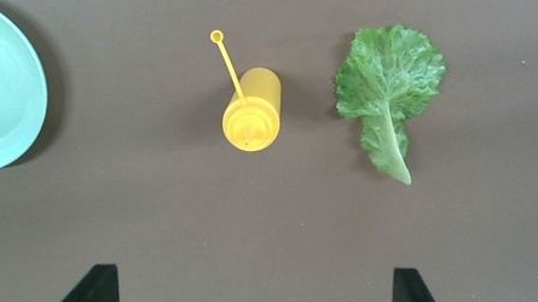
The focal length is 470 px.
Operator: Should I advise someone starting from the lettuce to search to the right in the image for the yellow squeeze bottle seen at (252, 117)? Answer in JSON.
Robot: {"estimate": "no"}
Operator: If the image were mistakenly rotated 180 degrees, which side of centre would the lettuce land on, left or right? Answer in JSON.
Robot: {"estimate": "left"}
